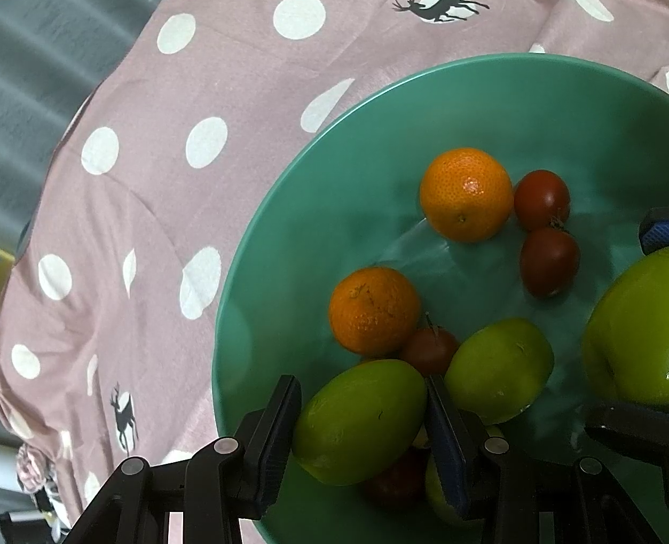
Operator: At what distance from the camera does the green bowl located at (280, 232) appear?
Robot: 149 mm
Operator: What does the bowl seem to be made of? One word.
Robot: Plastic
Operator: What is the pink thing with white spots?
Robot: It is a piece of fabric, likely a tablecloth, with white spots and dark deer prints.
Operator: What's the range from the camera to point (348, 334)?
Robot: 146 mm
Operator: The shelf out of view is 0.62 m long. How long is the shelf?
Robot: The shelf is 0.62 m long.
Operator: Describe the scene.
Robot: A black gripper is holding an oval green fruit over a green bowl. Inside the bowl are small orange citrus fruits, reddish-brown tomato-like fruits and more green fruit. The bowl rests on a pink fabric with white spots and dark deer prints.
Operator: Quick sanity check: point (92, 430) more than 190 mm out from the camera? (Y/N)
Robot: Y
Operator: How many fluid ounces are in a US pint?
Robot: There are 16 US fluid ounces in a US pint.
